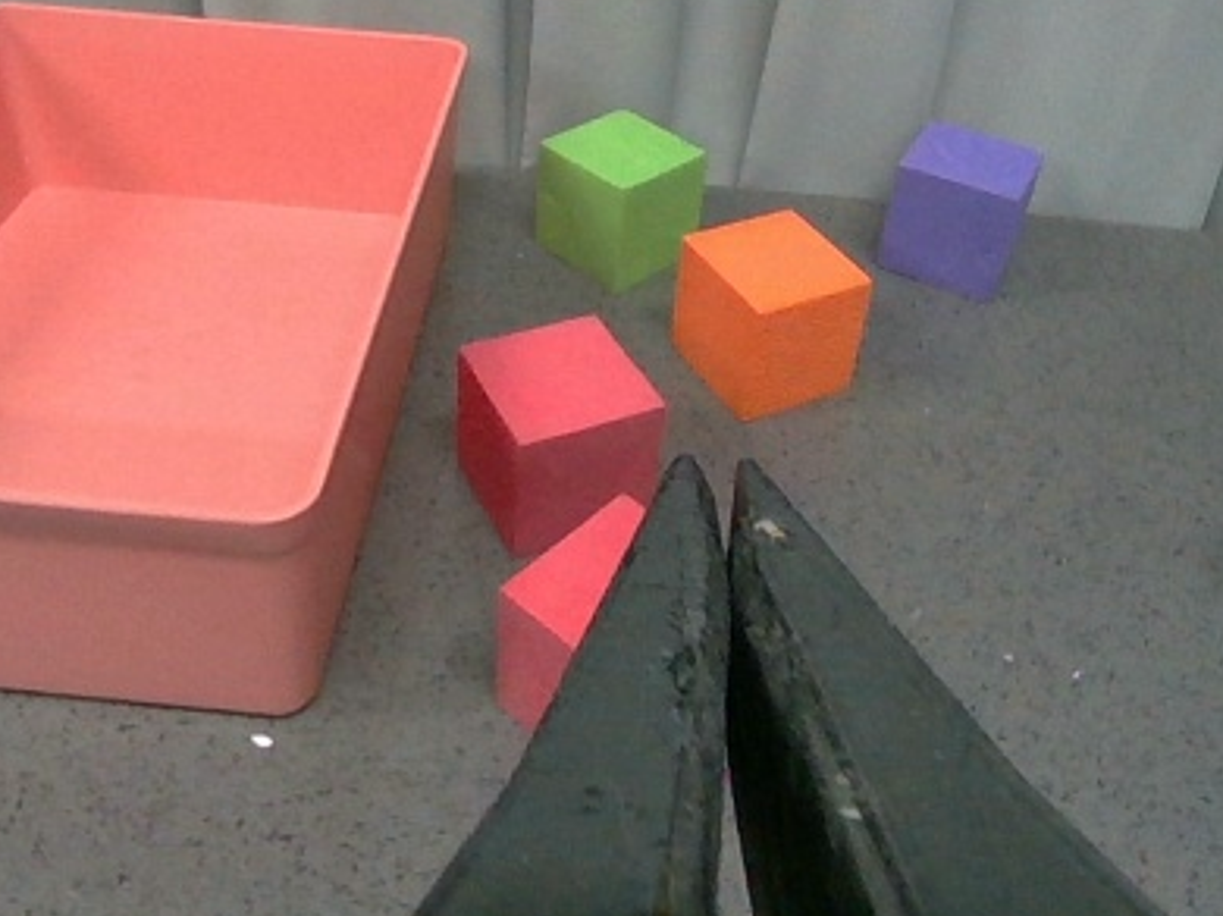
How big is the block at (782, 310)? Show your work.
Actual span ≈ 9.1 cm
Edges: (674, 337), (869, 290)
Span in pixels = √((869 - 674)² + (337 - 290)²) = 201 px
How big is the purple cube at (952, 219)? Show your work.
Actual span ≈ 8.0 cm
Edges: (932, 281), (981, 132)
Span in pixels = √((981 - 932)² + (281 - 132)²) = 157 px
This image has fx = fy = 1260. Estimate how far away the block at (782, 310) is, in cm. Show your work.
Depth = focal length · actual span / span in pixels = 1260 · 9.1 / 201 = 57.0 cm
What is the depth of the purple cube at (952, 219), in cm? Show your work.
Depth = focal length · actual span / span in pixels = 1260 · 8.0 / 157 = 64.2 cm
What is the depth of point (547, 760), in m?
0.067
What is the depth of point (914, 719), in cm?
7.0
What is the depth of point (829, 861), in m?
0.069
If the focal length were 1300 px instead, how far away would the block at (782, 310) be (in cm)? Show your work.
Depth = focal length · actual span / span in pixels = 1300 · 9.1 / 201 = 58.9 cm
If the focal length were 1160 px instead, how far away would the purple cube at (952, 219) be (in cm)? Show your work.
Depth = focal length · actual span / span in pixels = 1160 · 8.0 / 157 = 59.1 cm
